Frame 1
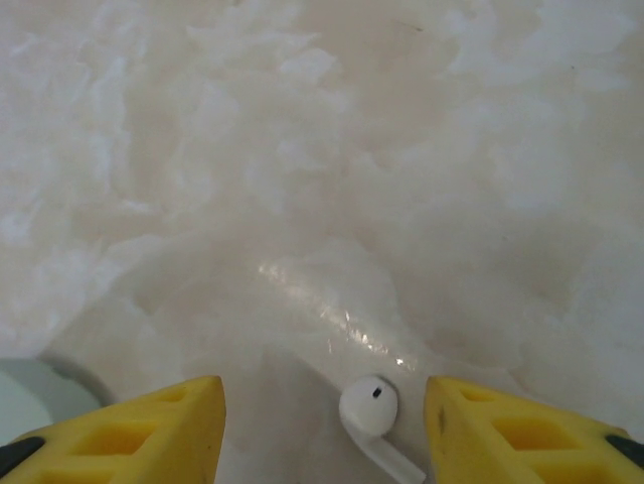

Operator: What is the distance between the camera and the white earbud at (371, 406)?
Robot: 4.5 inches
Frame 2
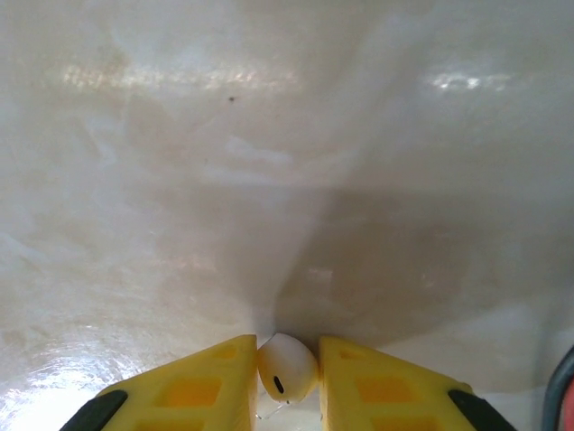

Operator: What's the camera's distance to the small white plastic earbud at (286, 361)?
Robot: 3.3 inches
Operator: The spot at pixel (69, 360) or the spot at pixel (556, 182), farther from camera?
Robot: the spot at pixel (69, 360)
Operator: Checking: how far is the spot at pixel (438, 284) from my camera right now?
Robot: 3.1 inches
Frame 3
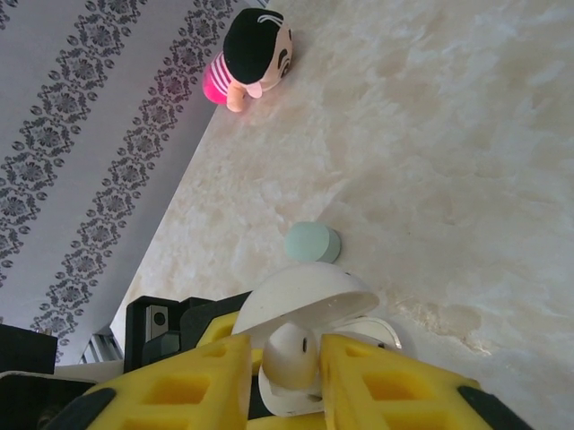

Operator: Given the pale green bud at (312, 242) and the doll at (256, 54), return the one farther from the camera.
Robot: the doll
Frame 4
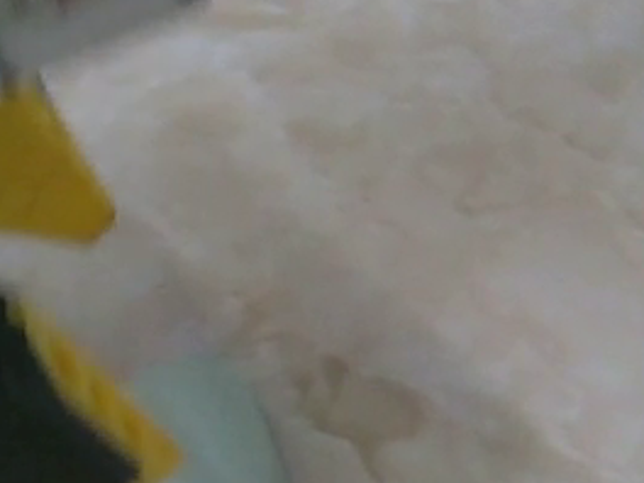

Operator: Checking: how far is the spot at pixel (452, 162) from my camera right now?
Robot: 12.9 inches
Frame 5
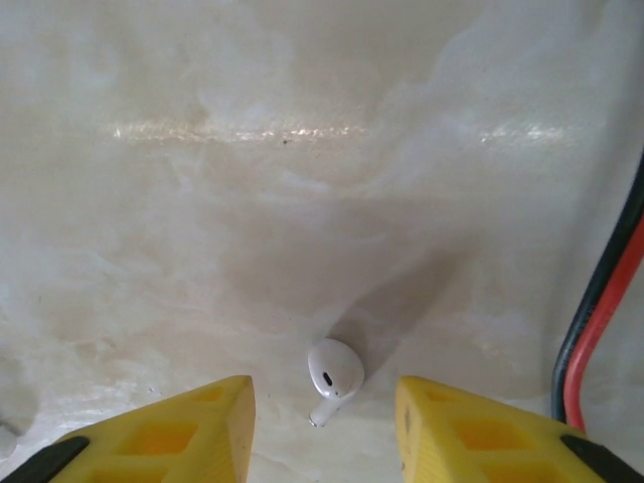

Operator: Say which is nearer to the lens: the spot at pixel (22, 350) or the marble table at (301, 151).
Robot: the marble table at (301, 151)
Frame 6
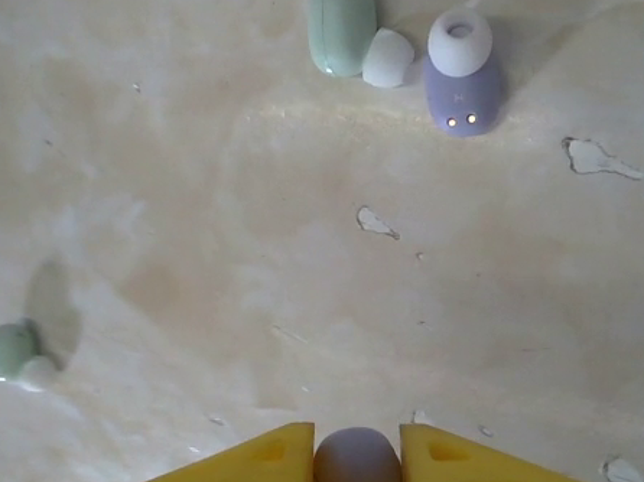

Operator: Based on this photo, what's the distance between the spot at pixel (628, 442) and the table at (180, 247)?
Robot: 5.0 inches
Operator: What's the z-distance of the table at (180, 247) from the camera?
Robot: 6.7 inches
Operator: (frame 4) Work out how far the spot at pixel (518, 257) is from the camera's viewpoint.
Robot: 11.7 inches
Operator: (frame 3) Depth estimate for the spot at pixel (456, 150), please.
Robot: 11.8 inches
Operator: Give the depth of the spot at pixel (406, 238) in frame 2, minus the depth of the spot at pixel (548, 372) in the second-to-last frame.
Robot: -1.4 inches
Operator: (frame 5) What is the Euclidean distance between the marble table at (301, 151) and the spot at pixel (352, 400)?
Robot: 3.1 inches
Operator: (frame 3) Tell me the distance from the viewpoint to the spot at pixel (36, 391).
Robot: 3.5 inches
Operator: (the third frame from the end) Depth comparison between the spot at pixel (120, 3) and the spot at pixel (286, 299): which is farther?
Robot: the spot at pixel (286, 299)
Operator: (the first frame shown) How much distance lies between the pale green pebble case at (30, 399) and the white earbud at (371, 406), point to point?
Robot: 4.1 inches
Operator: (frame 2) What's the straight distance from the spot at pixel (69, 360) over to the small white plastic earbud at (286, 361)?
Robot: 2.9 inches
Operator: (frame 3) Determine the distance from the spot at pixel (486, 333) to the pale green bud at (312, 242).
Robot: 6.3 inches
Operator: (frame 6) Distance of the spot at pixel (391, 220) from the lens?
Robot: 5.4 inches
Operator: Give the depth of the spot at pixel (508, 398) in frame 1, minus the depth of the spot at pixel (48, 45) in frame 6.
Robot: -4.0 inches
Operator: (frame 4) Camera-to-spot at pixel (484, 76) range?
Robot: 13.8 inches
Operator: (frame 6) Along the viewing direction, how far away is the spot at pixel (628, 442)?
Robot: 4.8 inches
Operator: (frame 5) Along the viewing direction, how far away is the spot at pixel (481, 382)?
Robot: 4.5 inches
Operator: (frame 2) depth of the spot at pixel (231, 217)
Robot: 3.1 inches
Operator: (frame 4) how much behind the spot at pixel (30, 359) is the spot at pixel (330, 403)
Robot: 4.6 inches
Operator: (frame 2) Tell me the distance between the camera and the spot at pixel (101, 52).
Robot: 2.6 inches
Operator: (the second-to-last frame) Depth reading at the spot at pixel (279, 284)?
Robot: 4.5 inches
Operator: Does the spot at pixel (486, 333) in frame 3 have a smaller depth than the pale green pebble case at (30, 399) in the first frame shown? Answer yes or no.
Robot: no
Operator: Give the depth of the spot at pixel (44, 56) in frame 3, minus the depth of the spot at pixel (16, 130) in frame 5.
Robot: 16.0 inches
